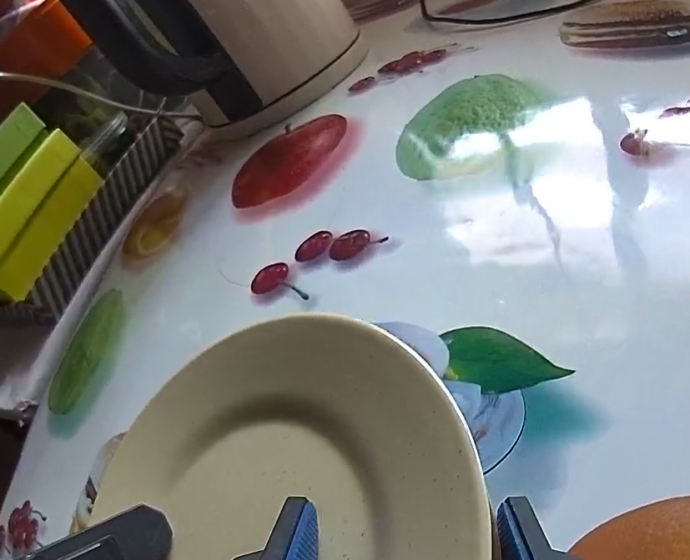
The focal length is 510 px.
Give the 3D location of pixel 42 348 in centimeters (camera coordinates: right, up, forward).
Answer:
(-25.1, -4.4, 36.9)

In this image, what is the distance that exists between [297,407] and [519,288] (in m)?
0.082

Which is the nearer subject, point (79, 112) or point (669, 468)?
point (669, 468)

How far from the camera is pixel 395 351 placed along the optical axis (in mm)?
127

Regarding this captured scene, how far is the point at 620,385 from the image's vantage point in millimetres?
125

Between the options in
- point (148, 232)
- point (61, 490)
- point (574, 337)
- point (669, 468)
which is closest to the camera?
point (669, 468)

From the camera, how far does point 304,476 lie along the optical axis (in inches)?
5.15

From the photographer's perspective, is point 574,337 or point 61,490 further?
point 61,490

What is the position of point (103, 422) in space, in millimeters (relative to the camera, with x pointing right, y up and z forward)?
(-133, -70, 248)

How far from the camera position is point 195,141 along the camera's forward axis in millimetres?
445

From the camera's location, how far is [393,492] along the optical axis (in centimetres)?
10.9

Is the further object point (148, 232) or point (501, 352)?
point (148, 232)

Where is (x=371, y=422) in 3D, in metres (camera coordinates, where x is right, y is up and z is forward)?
(0.006, -0.035, 0.123)

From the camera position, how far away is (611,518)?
104 millimetres

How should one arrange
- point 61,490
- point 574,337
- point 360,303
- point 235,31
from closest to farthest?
point 574,337, point 360,303, point 61,490, point 235,31

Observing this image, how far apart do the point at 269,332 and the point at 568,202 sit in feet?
0.384

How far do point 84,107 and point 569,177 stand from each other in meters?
0.492

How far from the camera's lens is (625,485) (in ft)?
0.351

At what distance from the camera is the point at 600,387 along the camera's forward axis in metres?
0.128

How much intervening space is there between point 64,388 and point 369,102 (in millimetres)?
266

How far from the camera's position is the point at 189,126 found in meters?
0.510

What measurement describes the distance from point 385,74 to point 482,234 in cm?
19.1

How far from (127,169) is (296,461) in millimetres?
390
